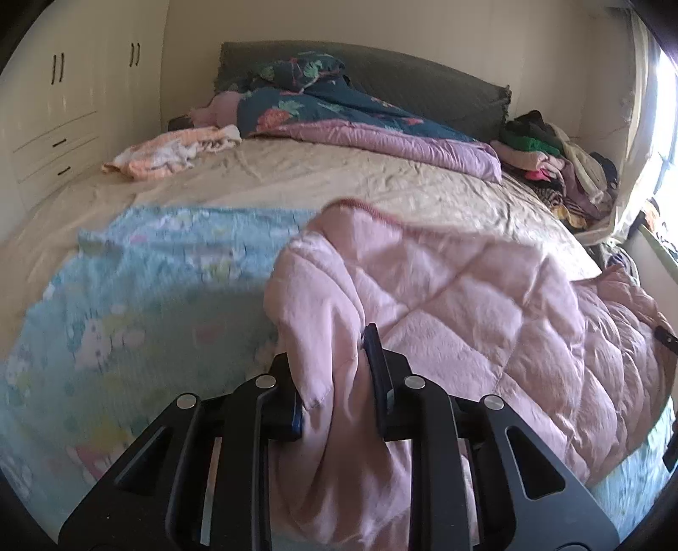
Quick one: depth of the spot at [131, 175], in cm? 54.9 cm
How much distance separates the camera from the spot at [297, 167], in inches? 27.4 in
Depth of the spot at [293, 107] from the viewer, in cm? 92.6 cm
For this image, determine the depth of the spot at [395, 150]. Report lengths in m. 0.955 m
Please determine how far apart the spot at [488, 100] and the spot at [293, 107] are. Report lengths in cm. 144.9 cm
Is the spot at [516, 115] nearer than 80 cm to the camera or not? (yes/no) No
